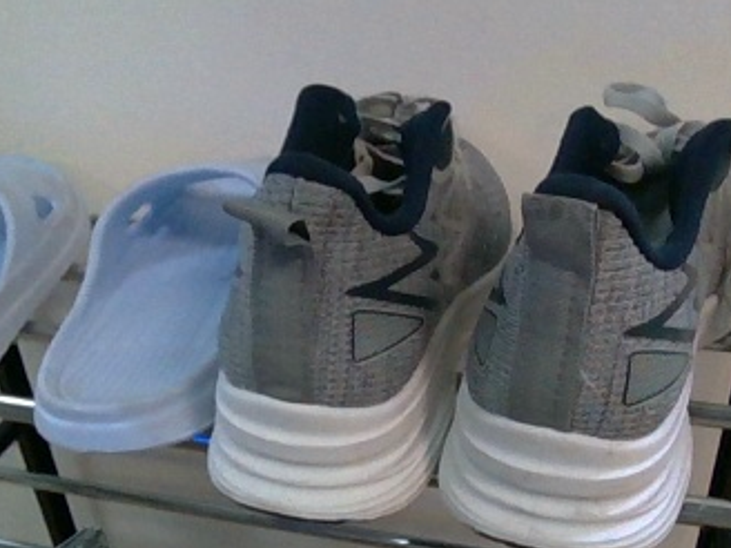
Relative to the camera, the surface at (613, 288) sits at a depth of 10.2 in.
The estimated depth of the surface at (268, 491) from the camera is 12.2 in.
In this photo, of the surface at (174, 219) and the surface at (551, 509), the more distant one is the surface at (174, 219).
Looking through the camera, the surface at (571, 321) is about 10.4 in away.
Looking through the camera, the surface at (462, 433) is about 11.9 in away.
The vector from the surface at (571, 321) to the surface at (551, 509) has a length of 2.5 in.
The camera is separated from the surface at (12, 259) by 16.7 in.
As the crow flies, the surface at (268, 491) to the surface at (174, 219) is 8.0 in.
